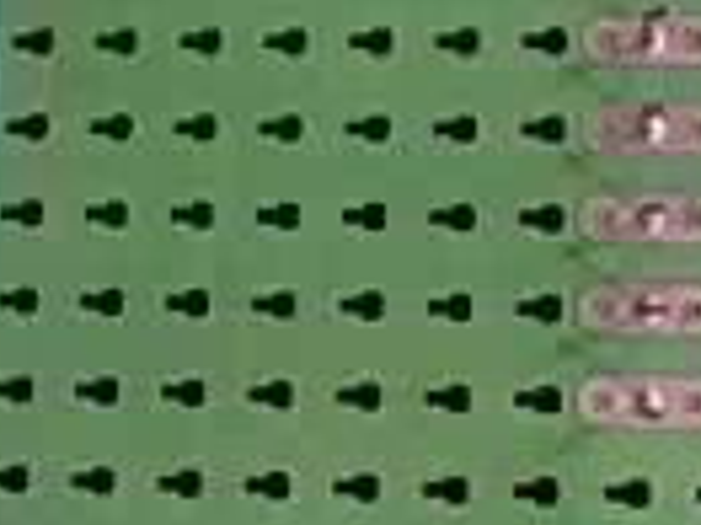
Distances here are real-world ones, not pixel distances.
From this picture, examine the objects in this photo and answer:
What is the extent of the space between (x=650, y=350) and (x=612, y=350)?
21mm

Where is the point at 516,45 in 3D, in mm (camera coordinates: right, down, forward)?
(94, -123, 647)

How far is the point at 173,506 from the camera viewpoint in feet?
2.27

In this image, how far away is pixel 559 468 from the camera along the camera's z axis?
2.071 ft

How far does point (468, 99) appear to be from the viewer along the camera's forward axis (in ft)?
2.15

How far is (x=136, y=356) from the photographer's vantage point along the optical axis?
0.70 meters

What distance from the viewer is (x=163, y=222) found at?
70.0 centimetres

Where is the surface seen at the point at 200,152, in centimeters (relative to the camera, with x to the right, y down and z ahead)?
(-8.1, -6.3, 69.5)

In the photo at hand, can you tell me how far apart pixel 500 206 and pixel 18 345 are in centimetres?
28.7

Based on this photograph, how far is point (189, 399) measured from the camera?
0.70 metres

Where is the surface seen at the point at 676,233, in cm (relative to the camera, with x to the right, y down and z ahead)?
(17.8, -1.6, 61.5)

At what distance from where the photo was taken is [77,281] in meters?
0.71

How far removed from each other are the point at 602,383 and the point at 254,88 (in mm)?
260

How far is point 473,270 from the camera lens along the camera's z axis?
0.65m

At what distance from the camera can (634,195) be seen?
2.054ft
